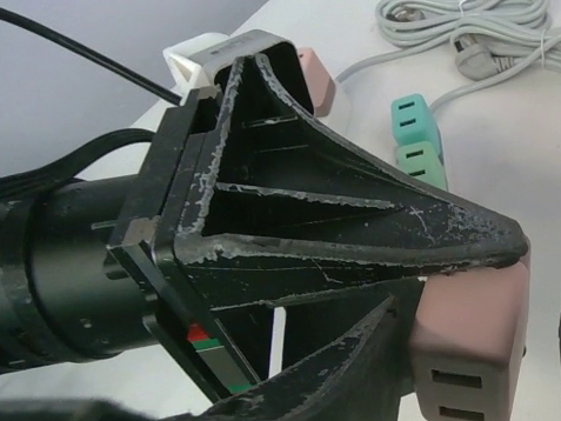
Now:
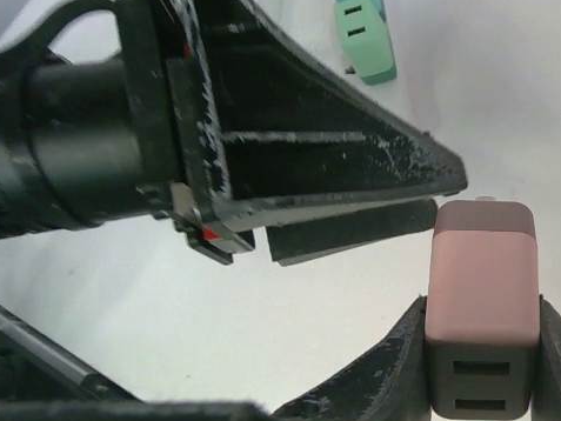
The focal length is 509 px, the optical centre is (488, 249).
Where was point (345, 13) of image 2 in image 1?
[406, 156]
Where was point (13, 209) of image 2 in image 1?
moved
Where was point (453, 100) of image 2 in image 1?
hidden
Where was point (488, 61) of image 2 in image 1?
[542, 206]
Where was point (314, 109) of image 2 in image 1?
moved
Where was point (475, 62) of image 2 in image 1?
[529, 207]
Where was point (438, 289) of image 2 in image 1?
moved
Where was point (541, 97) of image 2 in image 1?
out of view
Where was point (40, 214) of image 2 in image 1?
moved
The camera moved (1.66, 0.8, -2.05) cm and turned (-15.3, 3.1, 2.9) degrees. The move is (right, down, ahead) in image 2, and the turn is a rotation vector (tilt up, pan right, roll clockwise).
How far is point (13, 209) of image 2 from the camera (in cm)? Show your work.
Same point in image 1: it moved, so can't triangulate
Depth by eye ~ 16.7 cm
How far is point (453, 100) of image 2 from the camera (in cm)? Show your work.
Same point in image 1: hidden, so can't triangulate
Depth by eye ~ 39.7 cm
